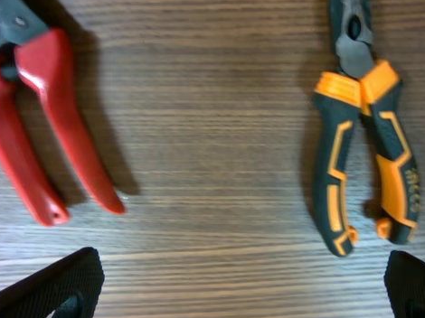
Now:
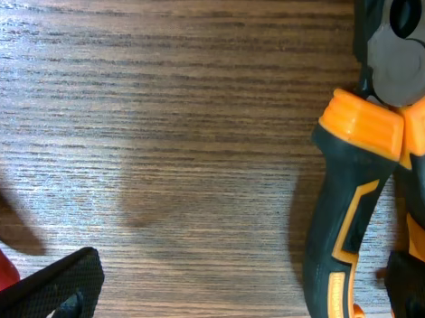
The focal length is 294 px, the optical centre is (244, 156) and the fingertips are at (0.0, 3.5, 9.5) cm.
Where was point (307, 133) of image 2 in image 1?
[309, 102]
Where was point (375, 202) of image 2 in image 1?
[351, 137]
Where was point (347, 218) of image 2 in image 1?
[335, 146]
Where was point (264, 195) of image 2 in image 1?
[285, 145]
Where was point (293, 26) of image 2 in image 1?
[297, 39]
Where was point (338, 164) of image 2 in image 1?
[326, 112]
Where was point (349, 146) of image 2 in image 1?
[331, 99]
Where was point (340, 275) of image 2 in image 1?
[334, 187]
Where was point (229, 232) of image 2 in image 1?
[262, 173]
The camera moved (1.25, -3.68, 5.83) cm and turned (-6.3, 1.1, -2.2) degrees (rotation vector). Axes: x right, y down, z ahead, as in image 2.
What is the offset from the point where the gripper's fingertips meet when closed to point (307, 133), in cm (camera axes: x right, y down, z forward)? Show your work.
In image 1: (309, 102)
Lens distortion: small
Corrected for the turn = (309, 102) rotated by (6.3, -1.1, 2.2) degrees = (307, 71)
Parallax in y = 71 − 133 = -62 px
Pixels from centre = 71 − 156 = -85 px
Depth = (focal length × move down − pixels from centre × move ahead) ÷ parallax = (294 × (-3.68) − (-85) × 5.83) ÷ (-62) = (-1081.92 − (-495.55)) ÷ (-62) = -586.37 ÷ (-62) = 9.5 cm
Right of the camera = (x − centre x) × depth ÷ focal length = (307 − 244) × 9.5 ÷ 294 = 2.0 cm
Down from the camera = (y − centre y) × depth ÷ focal length = (133 − 156) × 9.5 ÷ 294 = -0.7 cm
From the fingertips = (right, down, depth) − fingertips = (2.0, -0.7, 9.5) − (0.0, 3.5, 9.5) = (2.0, -4.2, 0.0) cm
Would closing now pinch that exact spot? no
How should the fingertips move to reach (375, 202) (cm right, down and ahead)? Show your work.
In image 1: (351, 137)
Lens distortion: small
Corrected for the turn = (351, 137) rotated by (6.3, -1.1, 2.2) degrees = (347, 108)
Parallax in y = 108 − 202 = -94 px
Pixels from centre = 108 − 156 = -48 px
Depth = (focal length × move down − pixels from centre × move ahead) ÷ parallax = (294 × (-3.68) − (-48) × 5.83) ÷ (-94) = (-1081.92 − (-279.84)) ÷ (-94) = -802.08 ÷ (-94) = 8.5 cm
Right of the camera = (x − centre x) × depth ÷ focal length = (375 − 244) × 8.5 ÷ 294 = 3.8 cm
Down from the camera = (y − centre y) × depth ÷ focal length = (202 − 156) × 8.5 ÷ 294 = 1.3 cm
From the fingertips = (right, down, depth) − fingertips = (3.8, 1.3, 8.5) − (0.0, 3.5, 9.5) = (3.8, -2.2, -1.0) cm
Would closing now pinch that exact spot? no
